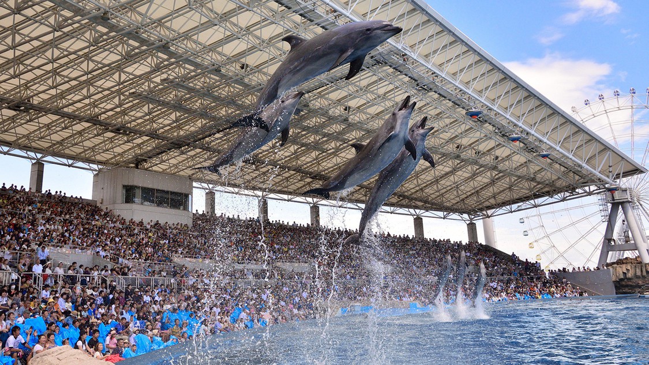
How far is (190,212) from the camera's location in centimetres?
3000

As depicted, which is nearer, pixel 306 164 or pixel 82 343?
pixel 82 343

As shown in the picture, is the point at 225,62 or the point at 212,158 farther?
the point at 212,158

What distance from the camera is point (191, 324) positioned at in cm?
1484

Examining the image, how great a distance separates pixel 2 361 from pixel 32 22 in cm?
1197

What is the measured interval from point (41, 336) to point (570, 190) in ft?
125

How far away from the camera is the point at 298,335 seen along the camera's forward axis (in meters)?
13.3

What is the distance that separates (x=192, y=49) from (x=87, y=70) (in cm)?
445

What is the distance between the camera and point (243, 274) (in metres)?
21.2

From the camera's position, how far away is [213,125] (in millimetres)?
24469

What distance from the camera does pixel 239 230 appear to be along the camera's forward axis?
1203 inches

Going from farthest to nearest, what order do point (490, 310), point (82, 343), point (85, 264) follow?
point (490, 310)
point (85, 264)
point (82, 343)

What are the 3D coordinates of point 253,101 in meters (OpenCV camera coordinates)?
(-3.18, -3.65, 22.89)

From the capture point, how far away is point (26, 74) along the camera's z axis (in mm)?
19812

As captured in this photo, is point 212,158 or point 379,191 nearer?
point 379,191

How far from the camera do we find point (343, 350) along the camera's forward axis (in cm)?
1000

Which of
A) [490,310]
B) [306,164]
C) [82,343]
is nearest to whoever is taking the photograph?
[82,343]

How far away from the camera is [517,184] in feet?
130

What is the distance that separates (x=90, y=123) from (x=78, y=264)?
8579 millimetres

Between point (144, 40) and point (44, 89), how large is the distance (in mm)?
6494

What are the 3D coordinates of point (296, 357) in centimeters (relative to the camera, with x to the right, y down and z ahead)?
(-51, 315, 920)

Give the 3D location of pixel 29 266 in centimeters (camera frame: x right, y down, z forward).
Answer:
(-835, 238, 1441)

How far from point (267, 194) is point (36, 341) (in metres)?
28.7
